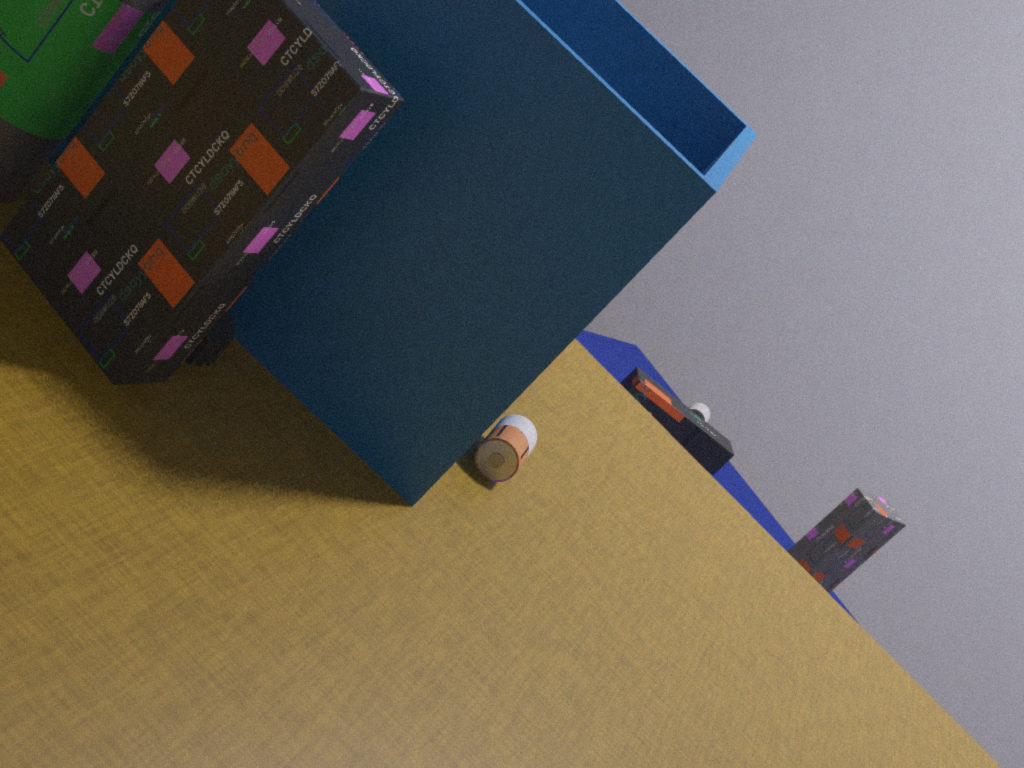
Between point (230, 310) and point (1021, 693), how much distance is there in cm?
281.5

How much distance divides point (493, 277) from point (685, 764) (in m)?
0.27

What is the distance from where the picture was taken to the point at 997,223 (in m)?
3.33

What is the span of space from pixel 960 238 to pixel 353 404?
9.384ft

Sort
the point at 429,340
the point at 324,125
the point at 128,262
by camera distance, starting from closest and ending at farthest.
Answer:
the point at 324,125 < the point at 128,262 < the point at 429,340

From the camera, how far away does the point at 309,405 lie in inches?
29.56

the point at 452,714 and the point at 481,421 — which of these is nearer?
the point at 452,714

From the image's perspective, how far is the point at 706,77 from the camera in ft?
12.36

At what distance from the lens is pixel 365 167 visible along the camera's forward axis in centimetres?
71.4

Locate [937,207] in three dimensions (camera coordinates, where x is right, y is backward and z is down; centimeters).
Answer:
(97.3, -340.4, -40.4)

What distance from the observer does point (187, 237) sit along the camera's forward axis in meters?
0.62

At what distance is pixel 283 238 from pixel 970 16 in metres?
3.10

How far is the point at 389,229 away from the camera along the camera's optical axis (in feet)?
2.36

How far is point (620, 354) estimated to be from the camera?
212.0 cm

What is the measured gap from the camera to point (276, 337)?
746 millimetres

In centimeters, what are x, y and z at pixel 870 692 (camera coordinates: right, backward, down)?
(24.9, -103.3, 21.4)

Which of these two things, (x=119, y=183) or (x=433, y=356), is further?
(x=433, y=356)
